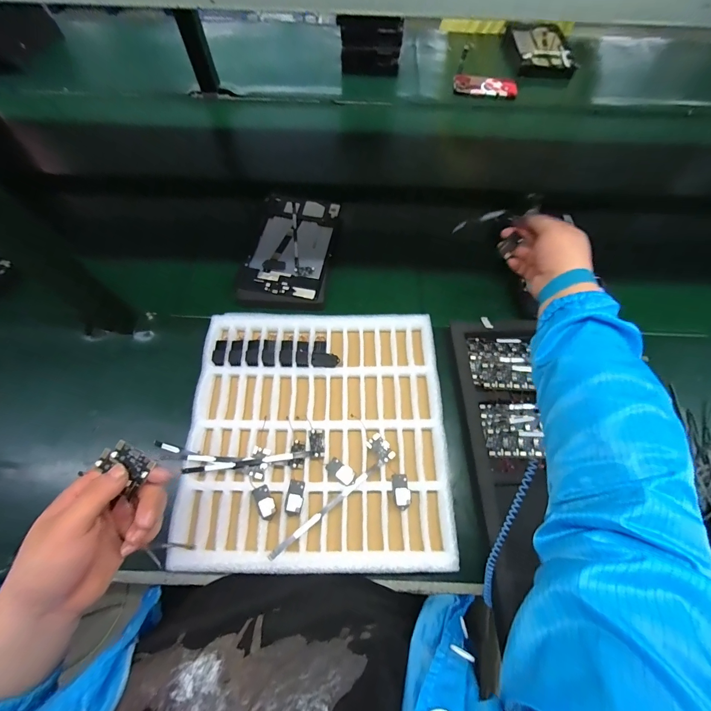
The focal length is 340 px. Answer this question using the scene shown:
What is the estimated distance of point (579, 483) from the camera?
30.2 cm

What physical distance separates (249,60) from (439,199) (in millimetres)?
713

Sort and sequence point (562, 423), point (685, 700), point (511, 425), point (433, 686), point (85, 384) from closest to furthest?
point (685, 700) → point (433, 686) → point (562, 423) → point (511, 425) → point (85, 384)

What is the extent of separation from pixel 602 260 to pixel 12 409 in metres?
1.292

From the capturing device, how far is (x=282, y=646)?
281 mm

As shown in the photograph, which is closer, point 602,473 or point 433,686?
point 433,686

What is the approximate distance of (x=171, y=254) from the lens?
94.0 cm

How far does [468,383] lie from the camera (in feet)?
1.696

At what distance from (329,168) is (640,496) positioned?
116.0cm

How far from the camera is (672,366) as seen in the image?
22.87 inches

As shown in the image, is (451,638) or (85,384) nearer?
(451,638)

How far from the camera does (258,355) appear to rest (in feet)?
1.660

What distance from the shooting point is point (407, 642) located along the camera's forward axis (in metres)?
0.288

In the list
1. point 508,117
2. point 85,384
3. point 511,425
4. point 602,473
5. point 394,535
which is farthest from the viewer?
point 508,117

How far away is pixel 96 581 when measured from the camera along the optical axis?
284 millimetres

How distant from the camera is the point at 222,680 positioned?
0.799 feet

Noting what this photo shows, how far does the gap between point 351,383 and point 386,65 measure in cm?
94.9

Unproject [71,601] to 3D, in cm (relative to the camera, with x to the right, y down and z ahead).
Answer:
(-22.4, 19.4, 26.7)

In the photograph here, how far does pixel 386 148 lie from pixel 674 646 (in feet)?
4.047

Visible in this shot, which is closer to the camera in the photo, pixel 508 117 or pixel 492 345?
pixel 492 345

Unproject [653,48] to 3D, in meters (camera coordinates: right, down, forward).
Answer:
(1.028, -1.060, 1.167)

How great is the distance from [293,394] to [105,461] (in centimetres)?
23.4

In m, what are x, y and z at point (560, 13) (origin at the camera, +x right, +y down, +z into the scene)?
(0.735, -1.225, 1.214)
